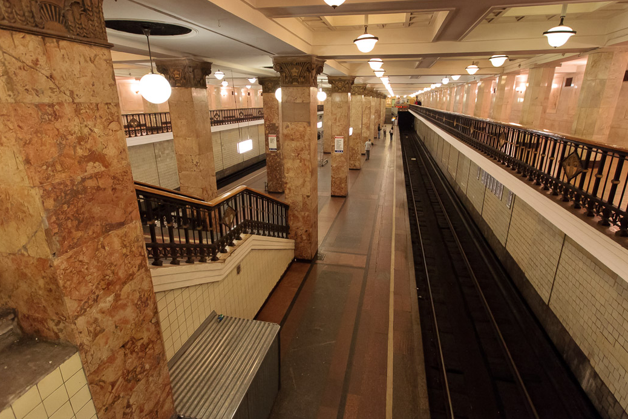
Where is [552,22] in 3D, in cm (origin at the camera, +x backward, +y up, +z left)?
(-728, 442, -562)

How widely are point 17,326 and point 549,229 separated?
8380 millimetres

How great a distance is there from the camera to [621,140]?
11237mm

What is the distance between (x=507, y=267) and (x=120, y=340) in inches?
373

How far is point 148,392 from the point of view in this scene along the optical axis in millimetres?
3023

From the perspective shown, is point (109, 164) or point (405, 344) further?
point (405, 344)

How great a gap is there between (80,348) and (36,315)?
1.30ft

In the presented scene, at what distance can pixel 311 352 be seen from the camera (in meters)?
5.81

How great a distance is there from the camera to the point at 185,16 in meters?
4.29

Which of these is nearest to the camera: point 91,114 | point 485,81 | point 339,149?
point 91,114

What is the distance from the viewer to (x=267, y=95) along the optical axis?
1386 cm

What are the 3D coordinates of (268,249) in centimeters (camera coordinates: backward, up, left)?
(-721, -89, 101)

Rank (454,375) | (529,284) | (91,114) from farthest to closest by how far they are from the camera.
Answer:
(529,284)
(454,375)
(91,114)

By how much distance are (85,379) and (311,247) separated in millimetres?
6642

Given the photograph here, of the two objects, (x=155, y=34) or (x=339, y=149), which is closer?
(x=155, y=34)

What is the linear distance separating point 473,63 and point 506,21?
6420mm

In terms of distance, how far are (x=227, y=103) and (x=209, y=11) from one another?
23.7 metres

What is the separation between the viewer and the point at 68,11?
2.17 m

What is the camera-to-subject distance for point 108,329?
2.60 metres

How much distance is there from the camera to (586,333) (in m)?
5.21

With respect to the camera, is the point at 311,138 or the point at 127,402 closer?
the point at 127,402

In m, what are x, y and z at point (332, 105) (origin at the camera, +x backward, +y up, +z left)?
(-14.23, 4.64, -0.85)

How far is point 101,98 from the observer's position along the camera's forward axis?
8.00 ft
